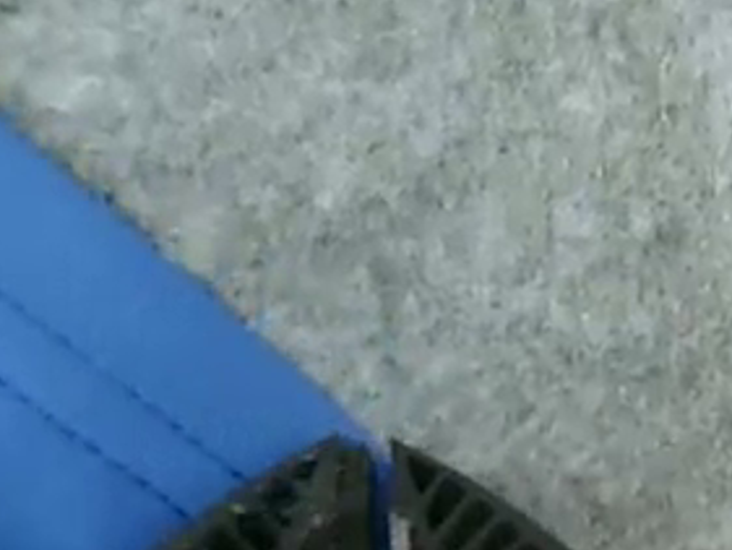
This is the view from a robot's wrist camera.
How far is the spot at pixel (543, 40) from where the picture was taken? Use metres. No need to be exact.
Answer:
0.14
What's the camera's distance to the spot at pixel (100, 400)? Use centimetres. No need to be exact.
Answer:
12
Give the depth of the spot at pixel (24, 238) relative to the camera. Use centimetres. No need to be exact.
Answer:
11
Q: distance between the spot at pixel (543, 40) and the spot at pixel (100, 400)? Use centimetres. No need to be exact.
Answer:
6
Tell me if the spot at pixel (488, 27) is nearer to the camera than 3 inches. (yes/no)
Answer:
no
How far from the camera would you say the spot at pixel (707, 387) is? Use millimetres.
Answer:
146
